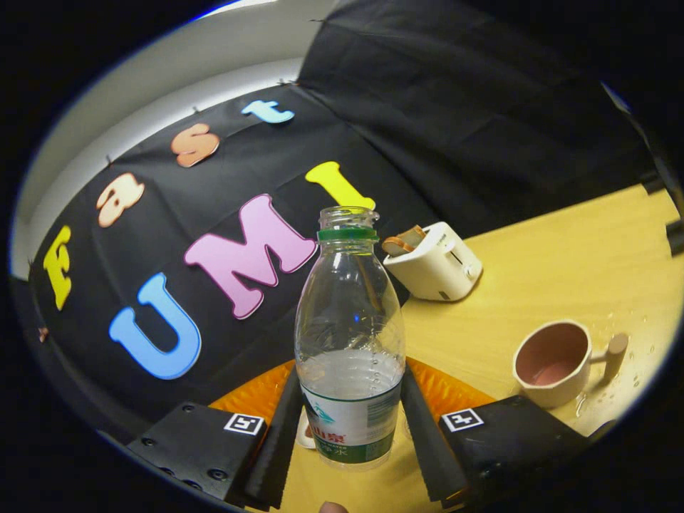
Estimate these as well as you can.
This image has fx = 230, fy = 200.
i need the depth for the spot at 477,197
It's about 0.841 m away.
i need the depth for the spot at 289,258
It's about 0.678 m away.
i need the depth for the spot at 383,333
It's about 0.098 m away.
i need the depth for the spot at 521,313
It's about 0.302 m away.
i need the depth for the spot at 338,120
It's about 0.992 m away.
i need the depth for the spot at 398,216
It's about 0.875 m away.
